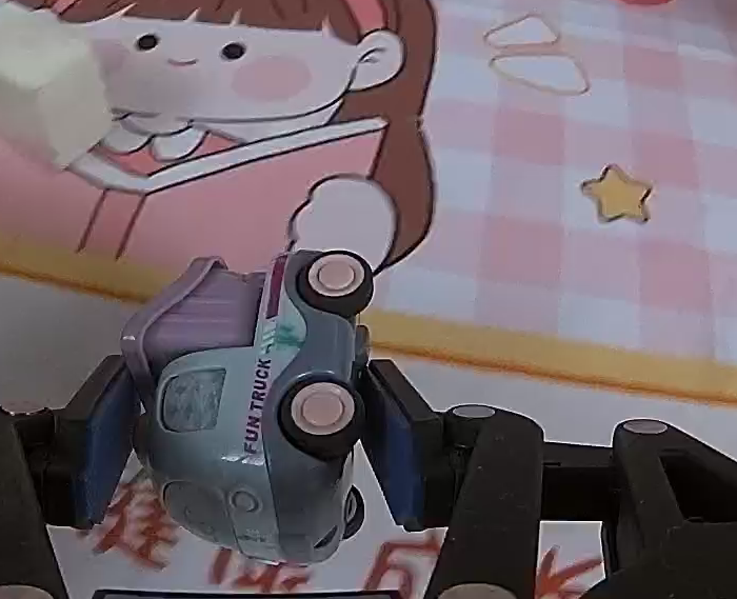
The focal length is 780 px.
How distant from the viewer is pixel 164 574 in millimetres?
186

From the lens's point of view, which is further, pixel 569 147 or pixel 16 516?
pixel 569 147

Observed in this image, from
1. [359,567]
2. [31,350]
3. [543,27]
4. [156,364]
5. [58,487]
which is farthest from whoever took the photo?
[543,27]

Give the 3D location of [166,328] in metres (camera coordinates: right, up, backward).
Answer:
(-0.033, -0.005, -0.128)

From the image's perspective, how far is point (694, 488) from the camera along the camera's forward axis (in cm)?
8.6

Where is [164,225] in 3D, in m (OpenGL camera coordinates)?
(-0.066, 0.023, -0.247)

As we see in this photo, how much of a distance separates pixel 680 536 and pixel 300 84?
24.6 cm

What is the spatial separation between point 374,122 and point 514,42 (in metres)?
0.077

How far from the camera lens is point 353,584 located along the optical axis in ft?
0.617

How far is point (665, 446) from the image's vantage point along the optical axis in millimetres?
91

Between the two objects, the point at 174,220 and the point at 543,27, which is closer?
the point at 174,220

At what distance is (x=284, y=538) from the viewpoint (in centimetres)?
11.9

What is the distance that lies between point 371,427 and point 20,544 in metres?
0.064

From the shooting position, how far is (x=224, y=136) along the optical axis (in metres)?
0.270

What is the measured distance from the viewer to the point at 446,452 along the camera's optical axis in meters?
0.101

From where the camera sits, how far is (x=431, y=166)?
0.265 metres

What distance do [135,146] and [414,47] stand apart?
117mm

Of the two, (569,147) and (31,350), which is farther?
(569,147)

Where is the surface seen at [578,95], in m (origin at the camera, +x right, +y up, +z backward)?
(0.083, 0.076, -0.290)

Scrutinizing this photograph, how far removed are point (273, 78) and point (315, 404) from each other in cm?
20.1

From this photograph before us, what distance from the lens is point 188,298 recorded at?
135mm

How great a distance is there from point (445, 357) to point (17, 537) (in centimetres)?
16.8

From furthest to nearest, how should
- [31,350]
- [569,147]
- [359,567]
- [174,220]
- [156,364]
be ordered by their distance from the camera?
[569,147], [174,220], [31,350], [359,567], [156,364]
